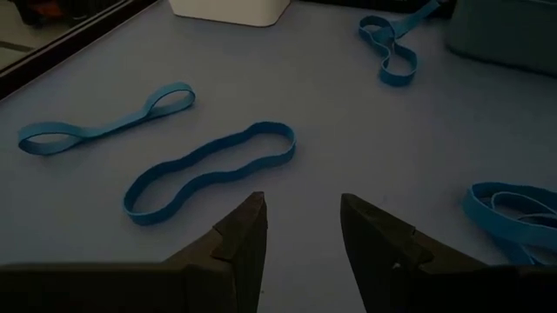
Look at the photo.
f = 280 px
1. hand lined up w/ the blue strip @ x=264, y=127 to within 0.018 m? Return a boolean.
false
